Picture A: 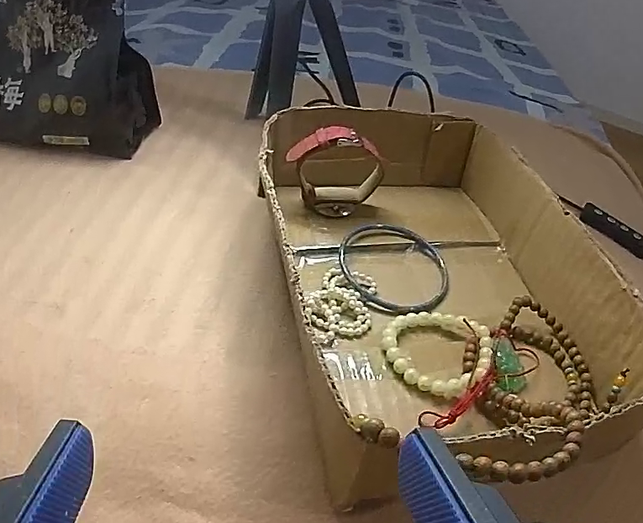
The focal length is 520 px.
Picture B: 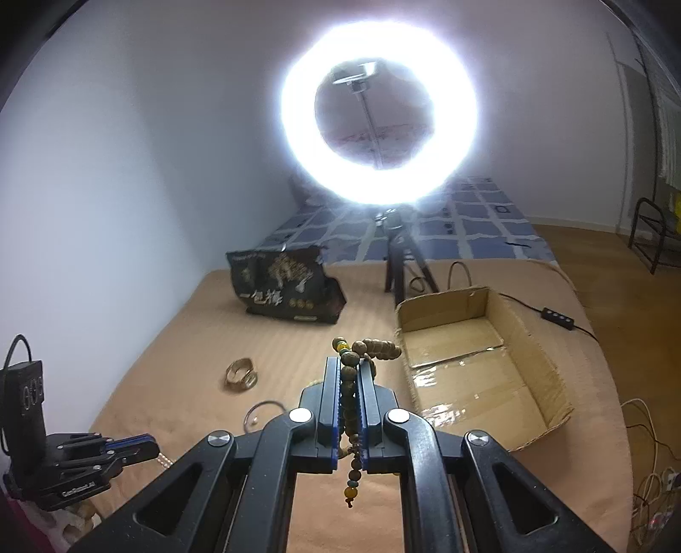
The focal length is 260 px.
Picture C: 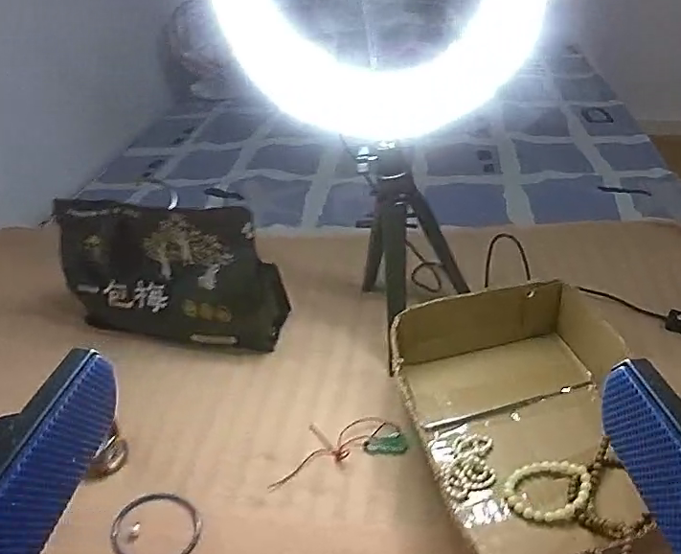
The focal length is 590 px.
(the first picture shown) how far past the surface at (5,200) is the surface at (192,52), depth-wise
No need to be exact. 30cm
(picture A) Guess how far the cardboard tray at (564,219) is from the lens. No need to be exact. 29cm
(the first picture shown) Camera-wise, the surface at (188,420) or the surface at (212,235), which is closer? The surface at (188,420)
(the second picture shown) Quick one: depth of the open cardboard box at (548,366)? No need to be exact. 24cm
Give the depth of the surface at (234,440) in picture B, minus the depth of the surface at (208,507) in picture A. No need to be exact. -13cm
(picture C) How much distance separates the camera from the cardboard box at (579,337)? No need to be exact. 49cm
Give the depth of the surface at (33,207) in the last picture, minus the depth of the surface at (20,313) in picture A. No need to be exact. 61cm
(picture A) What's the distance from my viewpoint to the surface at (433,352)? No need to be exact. 27cm
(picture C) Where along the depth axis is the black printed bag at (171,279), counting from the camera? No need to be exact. 56cm
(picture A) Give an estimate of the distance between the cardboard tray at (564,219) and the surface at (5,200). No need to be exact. 39cm
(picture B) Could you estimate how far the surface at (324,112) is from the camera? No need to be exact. 123cm
